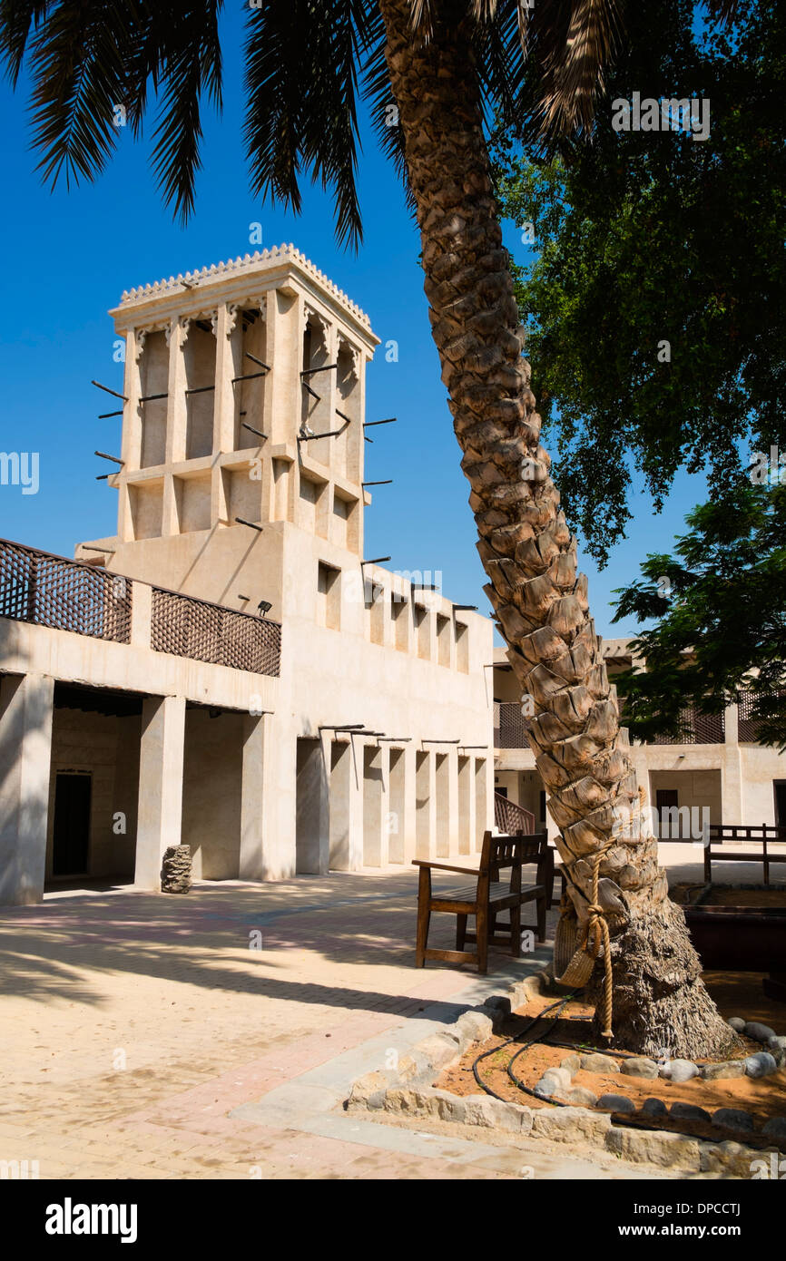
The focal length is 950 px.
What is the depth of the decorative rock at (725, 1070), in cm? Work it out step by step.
Opposite edges: (700, 1072), (745, 1068)
Real size ≈ 25.8 cm
Apparent size = √((745 - 700)² + (1072 - 1068)²) = 45 px
Depth = focal length · real size / apparent size = 950 · 25.8 / 45 = 544.7 cm
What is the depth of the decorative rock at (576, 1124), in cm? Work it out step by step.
Opposite edges: (533, 1117), (610, 1128)
Real size ≈ 33.5 cm
Apparent size = √((610 - 533)² + (1128 - 1117)²) = 78 px
Depth = focal length · real size / apparent size = 950 · 33.5 / 78 = 408.0 cm
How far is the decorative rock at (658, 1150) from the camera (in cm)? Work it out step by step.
Opposite edges: (605, 1142), (699, 1154)
Real size ≈ 38.1 cm
Apparent size = √((699 - 605)² + (1154 - 1142)²) = 95 px
Depth = focal length · real size / apparent size = 950 · 38.1 / 95 = 381.0 cm
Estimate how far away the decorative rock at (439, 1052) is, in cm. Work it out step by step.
Opposite edges: (424, 1057), (459, 1037)
Real size ≈ 22.7 cm
Apparent size = √((459 - 424)² + (1057 - 1037)²) = 40 px
Depth = focal length · real size / apparent size = 950 · 22.7 / 40 = 539.1 cm
